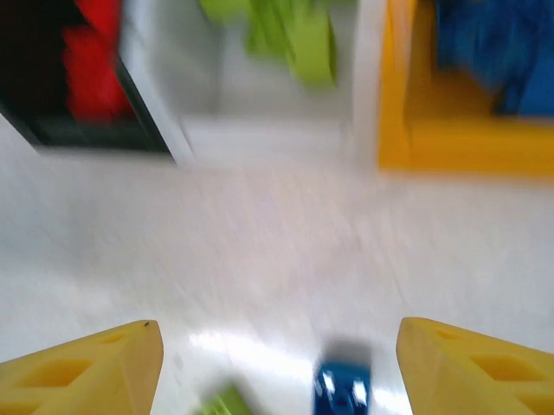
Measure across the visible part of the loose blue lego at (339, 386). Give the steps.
Real span ≈ 3.3 cm
Edges: (313, 386), (370, 386)
Apparent span = 370 − 313 = 57 px
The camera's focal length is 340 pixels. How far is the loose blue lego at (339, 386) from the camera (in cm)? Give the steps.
Distance = focal length × real span ÷ apparent span = 340 × 3.3 ÷ 57 = 19.7 cm
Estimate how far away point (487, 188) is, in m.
0.187
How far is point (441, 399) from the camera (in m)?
0.070
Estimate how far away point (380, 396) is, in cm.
20.5
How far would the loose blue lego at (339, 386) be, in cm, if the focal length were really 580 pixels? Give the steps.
Distance = focal length × real span ÷ apparent span = 580 × 3.3 ÷ 57 = 33.6 cm
